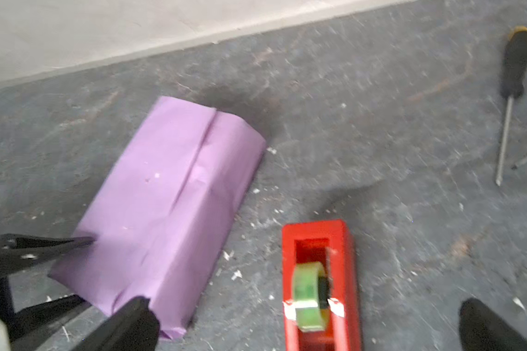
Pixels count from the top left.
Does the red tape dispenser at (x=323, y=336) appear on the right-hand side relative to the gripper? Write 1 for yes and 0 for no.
1

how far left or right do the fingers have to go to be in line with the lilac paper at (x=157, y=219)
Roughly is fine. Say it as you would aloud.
Left one hundred forty-five millimetres

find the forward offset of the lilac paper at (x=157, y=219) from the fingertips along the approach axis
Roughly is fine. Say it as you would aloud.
One hundred eighty-one millimetres

